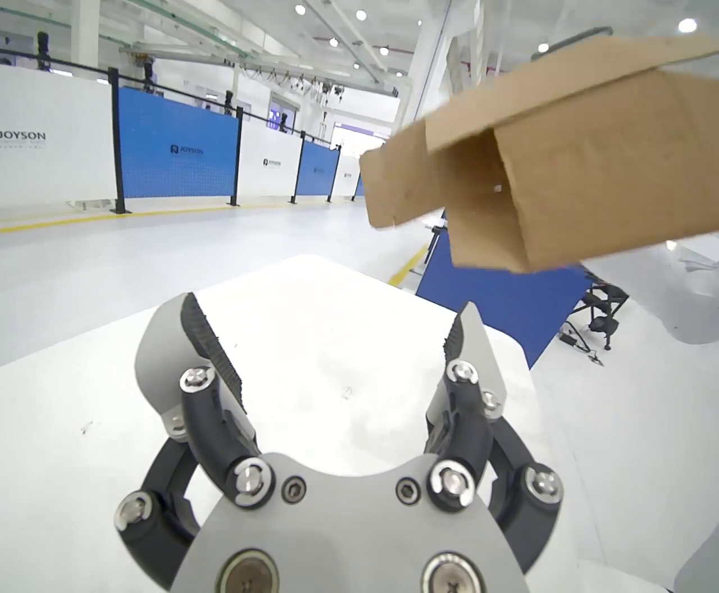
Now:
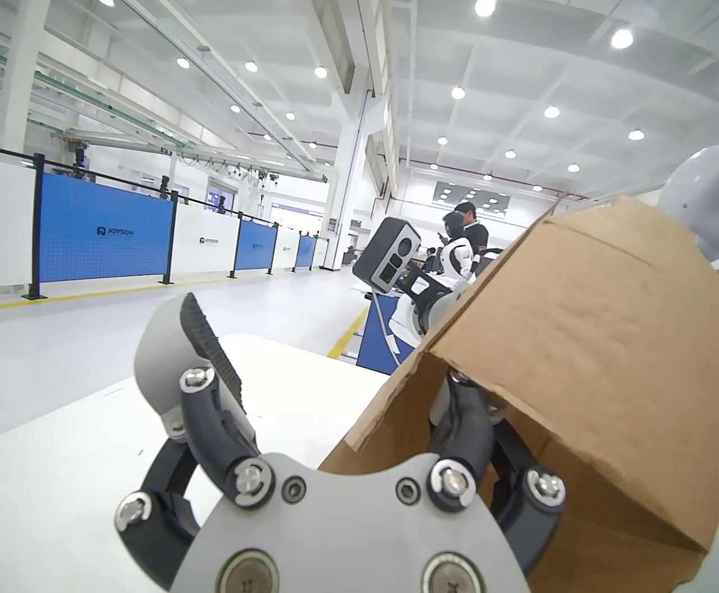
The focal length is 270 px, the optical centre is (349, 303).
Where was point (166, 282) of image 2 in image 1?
[233, 203]
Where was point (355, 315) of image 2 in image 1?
[414, 251]
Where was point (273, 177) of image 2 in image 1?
[338, 91]
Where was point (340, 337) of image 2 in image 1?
[395, 272]
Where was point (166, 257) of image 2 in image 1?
[233, 178]
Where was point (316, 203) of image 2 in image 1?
[382, 123]
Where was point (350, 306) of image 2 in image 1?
[411, 240]
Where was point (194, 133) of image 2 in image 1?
[256, 40]
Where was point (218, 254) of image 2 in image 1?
[280, 177]
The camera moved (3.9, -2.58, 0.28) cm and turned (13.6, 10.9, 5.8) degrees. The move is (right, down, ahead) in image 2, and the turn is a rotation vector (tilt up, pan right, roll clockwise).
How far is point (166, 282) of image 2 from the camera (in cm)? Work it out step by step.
In image 1: (233, 203)
Lens distortion: small
With the camera's turn undone = (233, 203) rotated by (-13.6, -10.9, -5.8) degrees = (167, 280)
Disparity in y = 280 - 282 = -2 px, too small to triangulate
Depth by eye ≈ 327.5 cm
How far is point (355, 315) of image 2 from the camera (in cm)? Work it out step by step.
In image 1: (414, 251)
Lens distortion: small
With the camera's turn undone = (414, 251) rotated by (-13.6, -10.9, -5.8) degrees = (358, 313)
Disparity in x = 358 - 355 = 3 px, too small to triangulate
Depth by eye ≈ 408.5 cm
